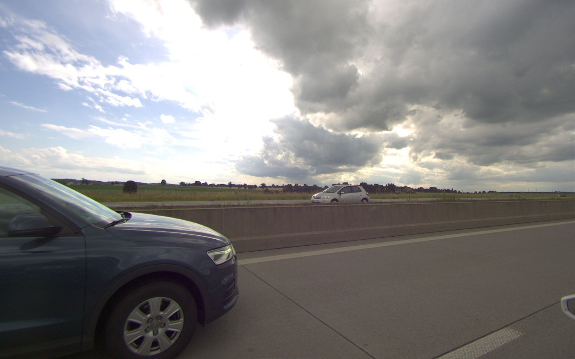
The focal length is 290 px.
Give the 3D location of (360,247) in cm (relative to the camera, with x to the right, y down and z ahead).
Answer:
(161, 145, 674)

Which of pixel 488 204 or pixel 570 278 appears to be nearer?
pixel 570 278

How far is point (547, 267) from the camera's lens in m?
5.39

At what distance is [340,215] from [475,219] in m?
6.50

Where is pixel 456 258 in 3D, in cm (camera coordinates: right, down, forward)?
(337, 149, 596)

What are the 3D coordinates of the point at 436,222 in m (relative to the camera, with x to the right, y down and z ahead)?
(4.85, 1.28, 9.75)

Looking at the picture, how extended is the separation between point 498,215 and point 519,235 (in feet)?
11.4

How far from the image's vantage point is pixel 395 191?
4219 cm

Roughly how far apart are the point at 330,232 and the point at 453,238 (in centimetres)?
353

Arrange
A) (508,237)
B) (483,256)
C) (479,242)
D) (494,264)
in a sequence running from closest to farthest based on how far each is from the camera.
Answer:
(494,264), (483,256), (479,242), (508,237)

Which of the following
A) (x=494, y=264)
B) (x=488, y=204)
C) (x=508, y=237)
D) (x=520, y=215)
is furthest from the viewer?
(x=520, y=215)

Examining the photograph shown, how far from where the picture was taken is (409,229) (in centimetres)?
901

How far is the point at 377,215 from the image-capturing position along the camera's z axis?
333 inches

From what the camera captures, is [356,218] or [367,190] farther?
[367,190]

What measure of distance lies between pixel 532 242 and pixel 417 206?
9.72ft

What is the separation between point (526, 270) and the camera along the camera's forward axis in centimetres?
518

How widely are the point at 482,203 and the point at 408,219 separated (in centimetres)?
453

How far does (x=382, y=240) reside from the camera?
7.54 metres

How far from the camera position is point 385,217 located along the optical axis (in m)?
8.58

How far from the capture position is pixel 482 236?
8.57 meters

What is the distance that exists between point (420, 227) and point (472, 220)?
2.99m

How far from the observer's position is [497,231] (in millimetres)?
9395

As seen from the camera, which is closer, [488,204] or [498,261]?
[498,261]
